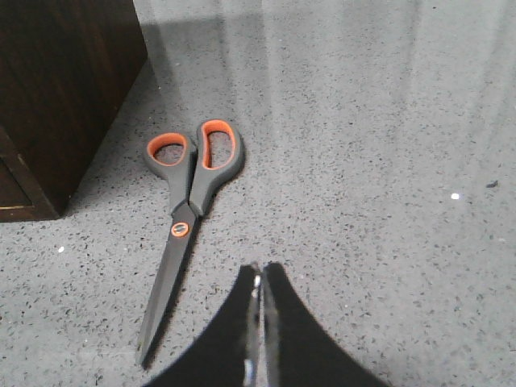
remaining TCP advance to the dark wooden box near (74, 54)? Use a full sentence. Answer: Measured along the approach axis, the fingertips are short of the dark wooden box near (74, 54) by 21.4cm.
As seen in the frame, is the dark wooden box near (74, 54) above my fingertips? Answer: Yes.
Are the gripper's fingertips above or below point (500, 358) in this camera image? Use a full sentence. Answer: The gripper's fingertips appear above point (500, 358) in the camera image.
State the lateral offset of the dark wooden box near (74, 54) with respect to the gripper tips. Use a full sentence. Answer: The left/right displacement of the dark wooden box near (74, 54) relative to the tool tip is 13.6cm to the left.
